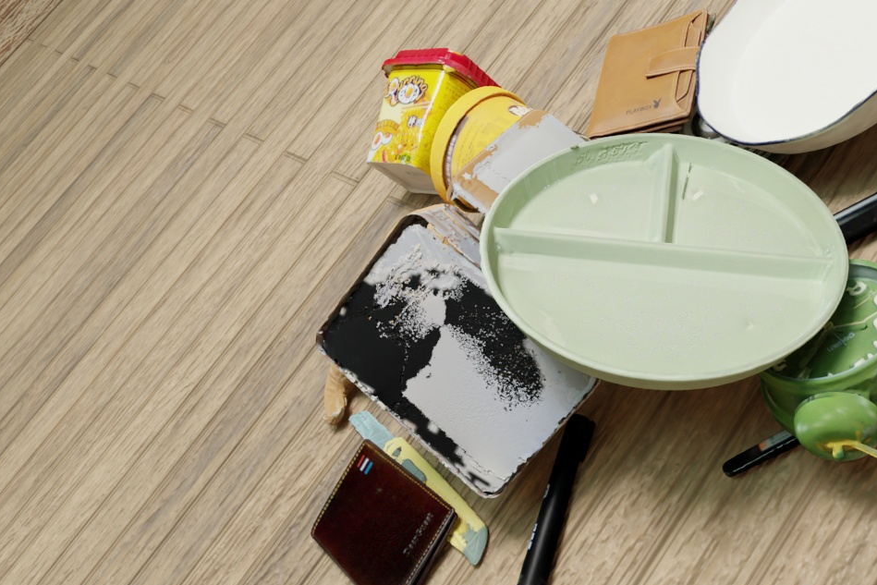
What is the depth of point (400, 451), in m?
0.68
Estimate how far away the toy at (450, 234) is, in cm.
76.2
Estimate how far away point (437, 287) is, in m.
0.55
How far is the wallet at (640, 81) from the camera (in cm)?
76.0
